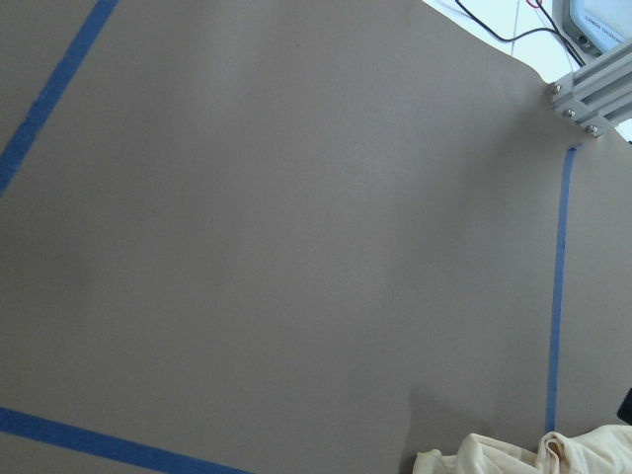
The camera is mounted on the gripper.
Operator: Guess how far the point at 490,39 is from the lens. Use cm.
Robot: Around 61.3 centimeters.
Operator: Please report the distance between the lens and the point at 566,88. Use cm.
Robot: Around 43.3 centimeters.
Operator: How far away does the point at 258,355 sit from the point where this was shot (cm)?
Robot: Around 27.1 centimeters.
Operator: camera to the point at 231,273 distance pls
Use cm.
Robot: Around 27.7 centimeters.
